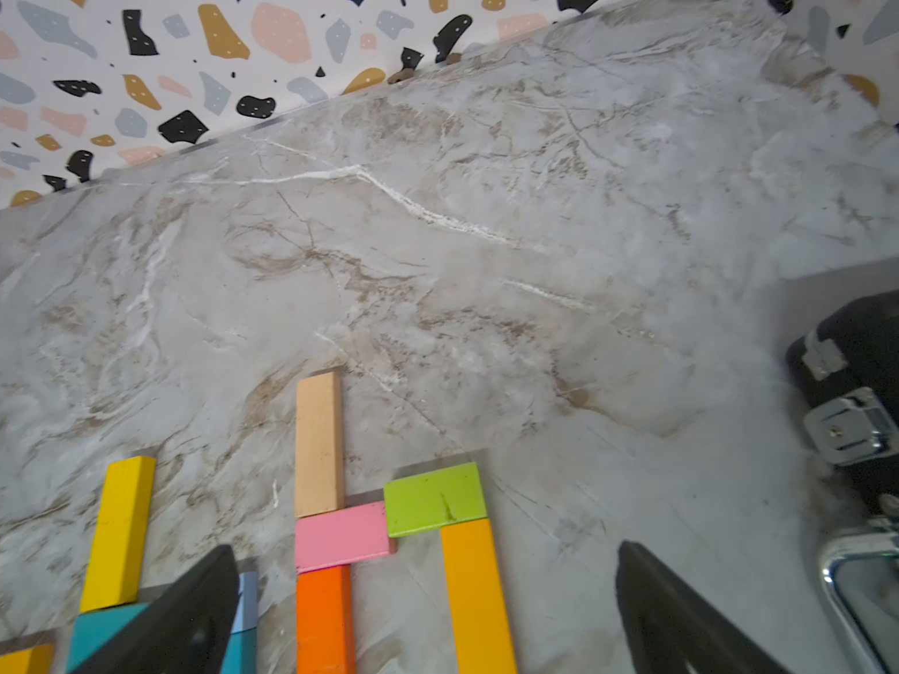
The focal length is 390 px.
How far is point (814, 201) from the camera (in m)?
0.274
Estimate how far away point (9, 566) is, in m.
0.293
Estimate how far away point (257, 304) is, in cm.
34.7
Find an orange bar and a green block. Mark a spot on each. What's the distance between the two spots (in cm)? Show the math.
Orange bar: at (323, 592), depth ≈ 22.5 cm
Green block: at (431, 500), depth ≈ 23.4 cm
Offset in the image plane ≈ 7.8 cm
Depth offset = 23.4 - 22.5 = 0.9 cm
Total distance = sqrt(offset in the image plane^2 + depth offset^2) = sqrt(7.8^2 + 0.9^2) = 7.9 cm
